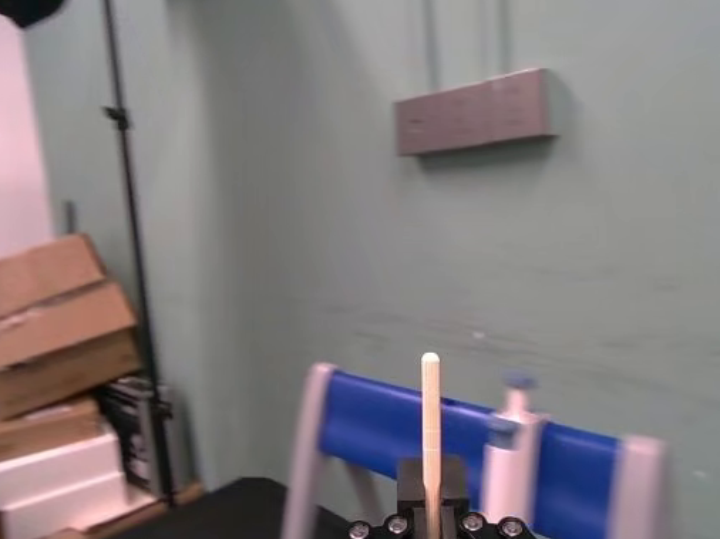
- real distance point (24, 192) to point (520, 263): 2259 mm
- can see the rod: Yes
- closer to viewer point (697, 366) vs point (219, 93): Point (697, 366)
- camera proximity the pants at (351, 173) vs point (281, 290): Not found
